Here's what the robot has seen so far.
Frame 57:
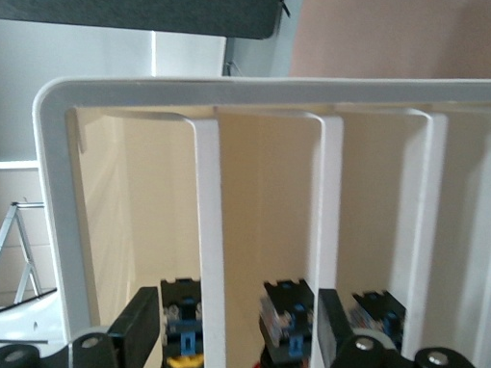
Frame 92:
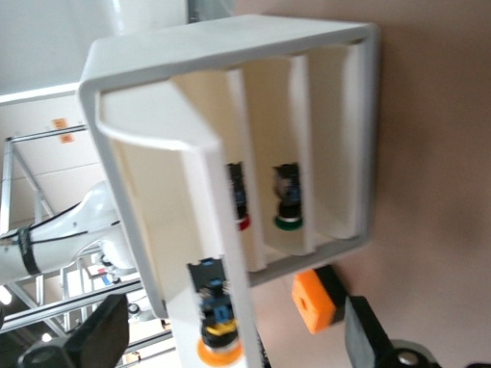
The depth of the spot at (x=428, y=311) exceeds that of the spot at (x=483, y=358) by 6 cm.
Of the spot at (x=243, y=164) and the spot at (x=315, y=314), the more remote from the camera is the spot at (x=315, y=314).
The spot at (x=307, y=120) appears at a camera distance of 39 cm.
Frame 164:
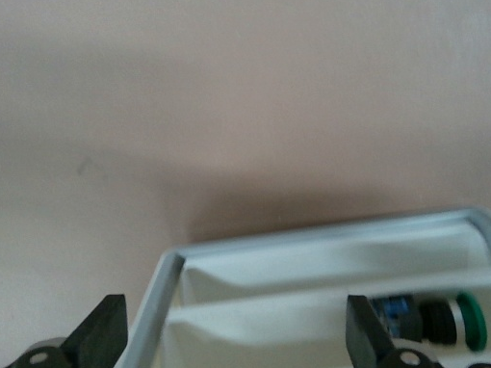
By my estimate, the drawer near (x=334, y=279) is 32 cm from the camera.
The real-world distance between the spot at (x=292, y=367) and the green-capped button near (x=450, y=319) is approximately 11 cm.
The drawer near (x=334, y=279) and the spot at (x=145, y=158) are 19 cm apart.
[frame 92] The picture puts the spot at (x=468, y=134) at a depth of 30 cm.
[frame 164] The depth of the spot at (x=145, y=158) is 32 cm.
